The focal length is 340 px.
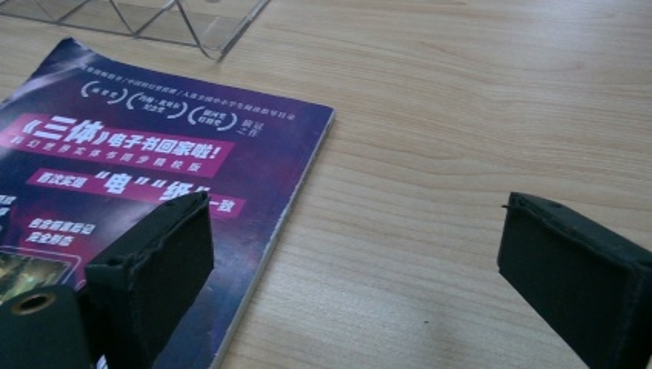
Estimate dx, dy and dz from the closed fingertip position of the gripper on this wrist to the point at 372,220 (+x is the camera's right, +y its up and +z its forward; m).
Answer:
(0.013, -0.010, 0.041)

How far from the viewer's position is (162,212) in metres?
0.079

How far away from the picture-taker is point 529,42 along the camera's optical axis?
0.714 feet

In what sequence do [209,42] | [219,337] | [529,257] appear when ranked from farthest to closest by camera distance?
[209,42]
[219,337]
[529,257]

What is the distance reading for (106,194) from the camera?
0.159m

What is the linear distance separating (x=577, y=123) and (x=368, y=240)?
0.132m

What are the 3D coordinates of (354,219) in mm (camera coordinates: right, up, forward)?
(13, -16, 155)

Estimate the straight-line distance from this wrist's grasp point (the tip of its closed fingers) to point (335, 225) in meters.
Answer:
0.043

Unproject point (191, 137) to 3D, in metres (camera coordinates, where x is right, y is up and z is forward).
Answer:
(-0.071, 0.025, 0.177)

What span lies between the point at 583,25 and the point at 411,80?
0.130 m

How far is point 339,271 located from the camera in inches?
5.56

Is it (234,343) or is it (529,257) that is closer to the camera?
(529,257)

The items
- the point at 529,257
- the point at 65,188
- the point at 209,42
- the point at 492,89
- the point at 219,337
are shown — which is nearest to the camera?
the point at 529,257

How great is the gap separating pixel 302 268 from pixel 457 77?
0.148 metres

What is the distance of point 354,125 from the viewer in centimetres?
18.7

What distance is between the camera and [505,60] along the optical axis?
209 millimetres

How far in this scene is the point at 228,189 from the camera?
0.157 meters

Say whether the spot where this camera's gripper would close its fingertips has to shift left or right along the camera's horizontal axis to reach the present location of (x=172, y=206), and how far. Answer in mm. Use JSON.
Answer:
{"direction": "left", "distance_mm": 46}

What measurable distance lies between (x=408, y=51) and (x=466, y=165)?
0.096 metres

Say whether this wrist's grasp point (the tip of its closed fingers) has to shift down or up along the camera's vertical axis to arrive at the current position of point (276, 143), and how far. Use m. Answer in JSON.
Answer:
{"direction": "up", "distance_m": 0.027}

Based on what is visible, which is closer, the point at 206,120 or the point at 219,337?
the point at 219,337

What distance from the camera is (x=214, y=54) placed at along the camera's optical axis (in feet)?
0.764

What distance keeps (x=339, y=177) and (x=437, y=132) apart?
0.060m

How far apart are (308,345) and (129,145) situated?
136mm

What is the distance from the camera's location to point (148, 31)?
0.256 meters

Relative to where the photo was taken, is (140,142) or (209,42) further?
(209,42)

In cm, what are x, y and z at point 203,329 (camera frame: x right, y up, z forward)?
(-4.5, -5.4, 12.3)
